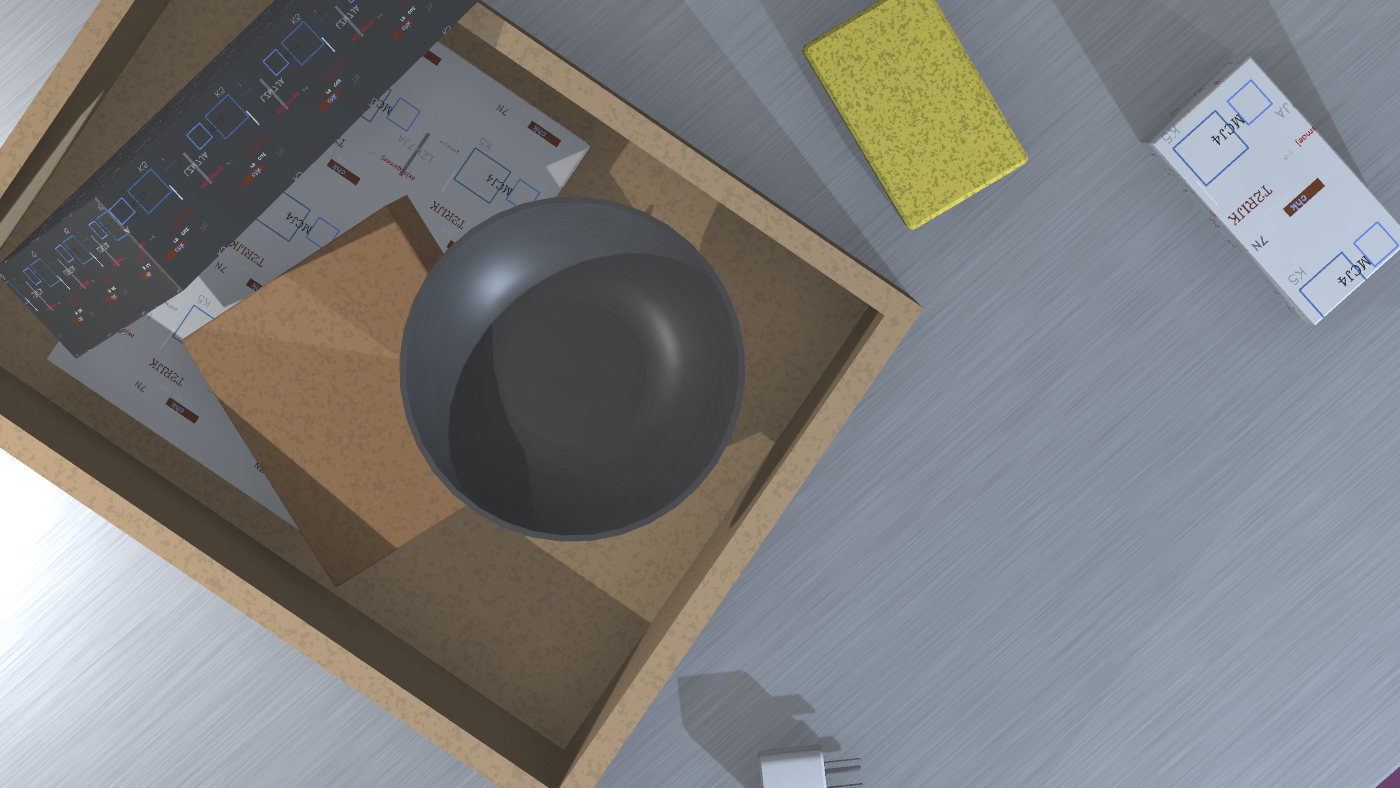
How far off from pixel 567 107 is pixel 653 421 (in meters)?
0.195

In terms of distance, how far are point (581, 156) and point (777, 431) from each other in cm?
17.1

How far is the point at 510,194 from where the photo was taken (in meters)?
2.751

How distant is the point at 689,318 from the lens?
265.7 cm

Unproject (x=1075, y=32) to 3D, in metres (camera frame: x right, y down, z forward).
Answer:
(0.188, -0.181, 2.776)

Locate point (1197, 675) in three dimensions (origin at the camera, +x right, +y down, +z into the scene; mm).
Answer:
(250, 142, 2795)

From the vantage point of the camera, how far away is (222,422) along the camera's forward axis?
2757 millimetres

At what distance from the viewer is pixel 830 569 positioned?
279.1 cm

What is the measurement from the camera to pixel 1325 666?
2.795 m

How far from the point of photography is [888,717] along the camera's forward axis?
110.06 inches

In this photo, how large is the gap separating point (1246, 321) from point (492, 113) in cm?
39.2

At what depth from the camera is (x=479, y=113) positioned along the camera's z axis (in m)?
2.748

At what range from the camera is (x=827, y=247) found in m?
2.612

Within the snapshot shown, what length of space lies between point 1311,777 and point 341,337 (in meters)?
0.539

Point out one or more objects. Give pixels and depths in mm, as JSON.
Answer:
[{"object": "plug", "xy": [802, 768], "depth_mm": 2765}, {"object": "sponge", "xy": [915, 106], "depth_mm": 2751}]
